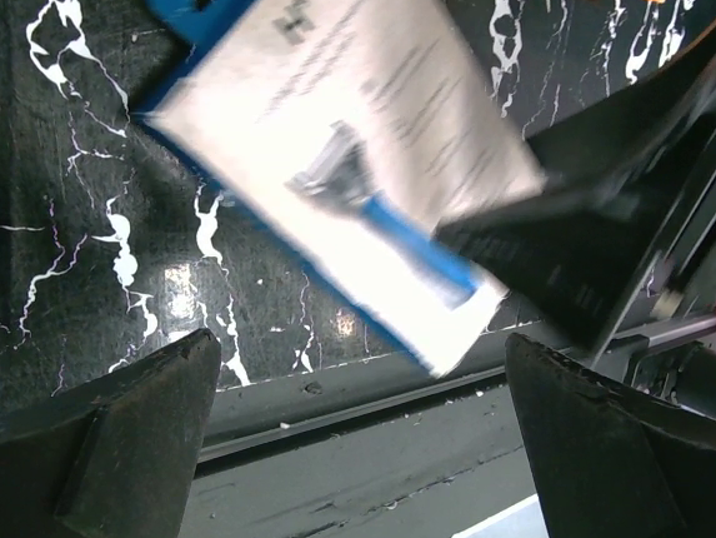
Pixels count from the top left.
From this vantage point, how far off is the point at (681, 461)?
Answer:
About 66 millimeters.
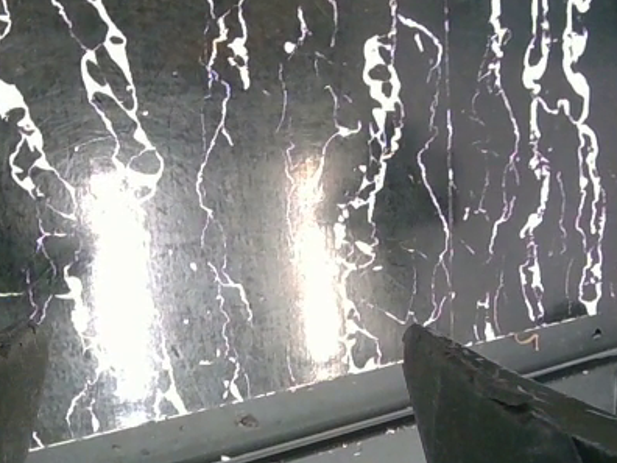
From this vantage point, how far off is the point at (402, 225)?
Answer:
About 391 millimeters.
